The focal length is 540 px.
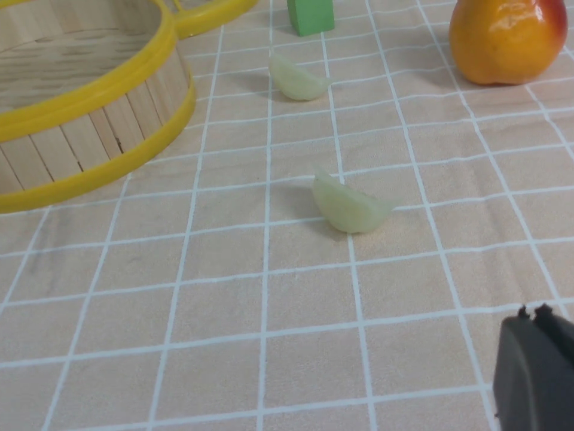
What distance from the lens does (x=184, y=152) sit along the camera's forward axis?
1.304 ft

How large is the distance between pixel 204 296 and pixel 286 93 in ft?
0.636

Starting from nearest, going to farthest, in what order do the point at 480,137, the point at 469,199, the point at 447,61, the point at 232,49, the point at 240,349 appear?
the point at 240,349, the point at 469,199, the point at 480,137, the point at 447,61, the point at 232,49

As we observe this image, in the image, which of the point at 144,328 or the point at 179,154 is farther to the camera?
the point at 179,154

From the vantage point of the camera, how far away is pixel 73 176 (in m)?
0.368

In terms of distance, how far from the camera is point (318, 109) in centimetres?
41.3

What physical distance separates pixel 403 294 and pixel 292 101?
21.0cm

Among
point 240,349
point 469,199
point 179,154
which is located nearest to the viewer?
point 240,349

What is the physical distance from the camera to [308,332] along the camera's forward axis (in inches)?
10.42

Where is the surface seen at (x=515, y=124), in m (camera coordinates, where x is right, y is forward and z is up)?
(0.155, 0.362, 0.062)

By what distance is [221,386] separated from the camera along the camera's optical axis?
0.251 m

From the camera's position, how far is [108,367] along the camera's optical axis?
0.269 metres

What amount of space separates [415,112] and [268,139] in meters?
0.108

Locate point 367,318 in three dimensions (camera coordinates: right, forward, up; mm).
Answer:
(40, 265, -51)

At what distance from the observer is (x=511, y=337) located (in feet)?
0.319

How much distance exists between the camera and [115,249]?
0.331 m

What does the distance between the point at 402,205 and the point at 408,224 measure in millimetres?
17

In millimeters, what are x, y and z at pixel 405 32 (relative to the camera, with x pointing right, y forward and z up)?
(105, 482, 163)

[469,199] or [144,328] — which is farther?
[469,199]

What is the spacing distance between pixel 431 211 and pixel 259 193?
0.361 ft

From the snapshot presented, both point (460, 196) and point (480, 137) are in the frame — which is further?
point (480, 137)

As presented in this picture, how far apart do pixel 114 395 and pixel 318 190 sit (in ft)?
0.493

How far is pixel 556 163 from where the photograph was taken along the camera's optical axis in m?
0.327
